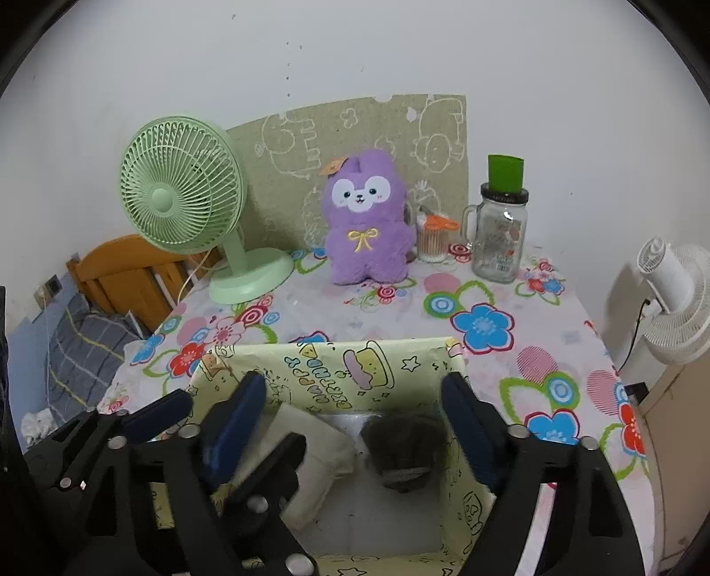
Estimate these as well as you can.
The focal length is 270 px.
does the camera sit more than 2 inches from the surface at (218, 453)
Yes.
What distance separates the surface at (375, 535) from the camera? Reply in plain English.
The depth is 5.9 inches.
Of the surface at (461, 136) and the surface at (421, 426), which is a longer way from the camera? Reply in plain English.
The surface at (461, 136), by depth.
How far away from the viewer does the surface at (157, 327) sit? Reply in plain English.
The camera is 31.8 inches from the surface at (157, 327).
